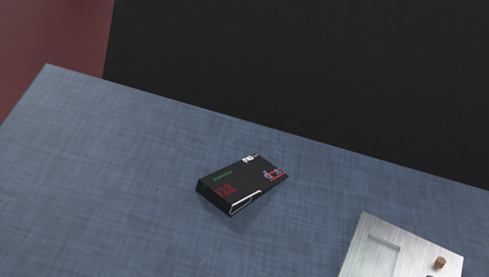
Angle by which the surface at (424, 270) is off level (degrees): 0
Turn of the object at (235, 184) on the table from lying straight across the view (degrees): 52
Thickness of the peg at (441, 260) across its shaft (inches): 0.3
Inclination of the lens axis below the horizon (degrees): 36
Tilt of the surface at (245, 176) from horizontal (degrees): 8
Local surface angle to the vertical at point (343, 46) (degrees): 0
